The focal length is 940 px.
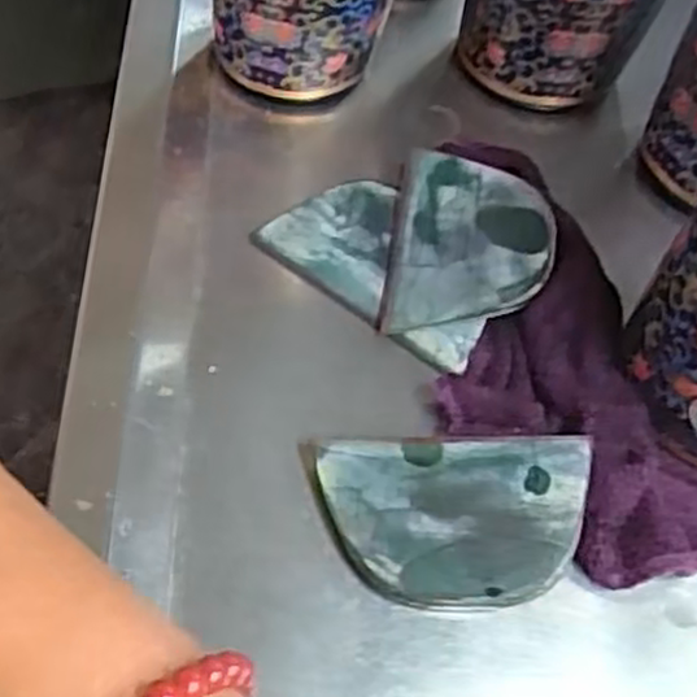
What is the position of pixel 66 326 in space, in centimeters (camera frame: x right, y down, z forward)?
(-32.5, -2.5, 103.6)

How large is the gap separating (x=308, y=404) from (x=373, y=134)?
161mm

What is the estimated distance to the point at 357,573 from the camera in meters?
0.307

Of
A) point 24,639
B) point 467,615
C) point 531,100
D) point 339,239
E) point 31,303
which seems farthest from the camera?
point 31,303

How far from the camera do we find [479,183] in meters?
0.383

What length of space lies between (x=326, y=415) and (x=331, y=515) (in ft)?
0.137

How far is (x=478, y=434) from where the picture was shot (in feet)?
1.098

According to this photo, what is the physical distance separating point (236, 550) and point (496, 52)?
0.253 meters

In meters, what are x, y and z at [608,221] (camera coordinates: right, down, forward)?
(0.113, -0.057, 0.445)

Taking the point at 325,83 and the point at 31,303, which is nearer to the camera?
the point at 325,83

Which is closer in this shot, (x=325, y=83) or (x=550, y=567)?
(x=550, y=567)

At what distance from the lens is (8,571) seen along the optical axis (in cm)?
21.0

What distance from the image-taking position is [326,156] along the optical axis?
445 mm

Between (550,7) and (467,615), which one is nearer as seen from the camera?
(467,615)

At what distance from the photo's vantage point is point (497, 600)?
0.309m

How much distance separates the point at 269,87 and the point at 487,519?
0.707 ft

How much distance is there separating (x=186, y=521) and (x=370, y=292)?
0.383ft

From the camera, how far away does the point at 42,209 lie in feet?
3.485

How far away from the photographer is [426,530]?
0.313 meters

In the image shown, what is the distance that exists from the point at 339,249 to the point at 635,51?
16.0 cm

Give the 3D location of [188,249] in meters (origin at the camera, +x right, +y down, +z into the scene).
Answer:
(-0.067, -0.041, 0.383)

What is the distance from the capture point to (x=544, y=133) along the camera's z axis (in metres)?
0.450

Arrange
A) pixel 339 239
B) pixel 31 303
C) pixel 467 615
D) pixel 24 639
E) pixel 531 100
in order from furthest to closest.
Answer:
1. pixel 31 303
2. pixel 531 100
3. pixel 339 239
4. pixel 467 615
5. pixel 24 639
